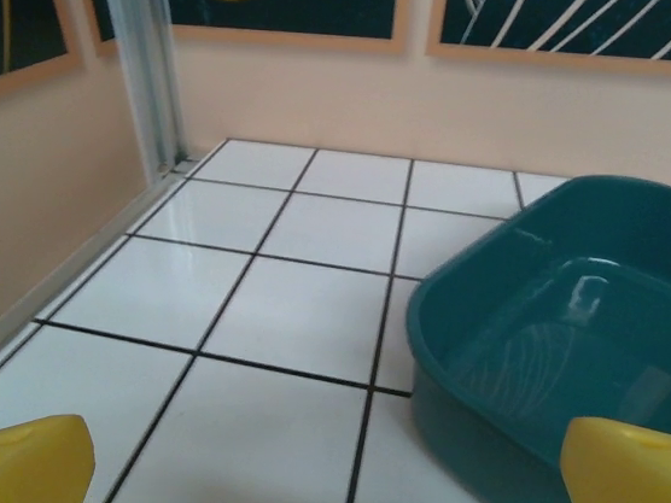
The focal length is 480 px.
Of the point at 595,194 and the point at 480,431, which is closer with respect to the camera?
the point at 480,431

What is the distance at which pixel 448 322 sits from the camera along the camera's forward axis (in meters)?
0.250

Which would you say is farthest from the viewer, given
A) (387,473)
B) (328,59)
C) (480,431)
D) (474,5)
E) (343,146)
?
(343,146)

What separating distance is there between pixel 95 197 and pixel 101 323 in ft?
0.621

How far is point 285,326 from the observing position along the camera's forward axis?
285mm

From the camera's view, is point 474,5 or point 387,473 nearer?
point 387,473

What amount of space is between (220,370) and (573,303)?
0.225m

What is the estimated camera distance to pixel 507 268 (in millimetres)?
290

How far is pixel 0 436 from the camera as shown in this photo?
0.257 feet

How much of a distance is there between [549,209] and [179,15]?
38.1cm

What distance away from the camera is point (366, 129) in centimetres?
48.5

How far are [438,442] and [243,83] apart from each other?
1.323 ft

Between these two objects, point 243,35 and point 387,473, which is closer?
point 387,473

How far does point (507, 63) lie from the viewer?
0.428 meters

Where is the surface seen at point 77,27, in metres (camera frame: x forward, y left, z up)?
(0.389, 0.212, 0.185)

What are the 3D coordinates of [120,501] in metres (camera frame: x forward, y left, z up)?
(0.194, 0.091, -0.106)

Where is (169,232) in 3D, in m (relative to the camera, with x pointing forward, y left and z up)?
(0.365, 0.128, 0.015)

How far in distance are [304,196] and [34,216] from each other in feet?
0.705

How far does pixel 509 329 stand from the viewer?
0.288 m

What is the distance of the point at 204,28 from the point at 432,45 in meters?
0.217

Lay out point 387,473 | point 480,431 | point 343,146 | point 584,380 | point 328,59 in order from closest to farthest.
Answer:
point 480,431, point 387,473, point 584,380, point 328,59, point 343,146

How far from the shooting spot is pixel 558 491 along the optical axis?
16.4cm

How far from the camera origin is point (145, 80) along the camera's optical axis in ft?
1.510
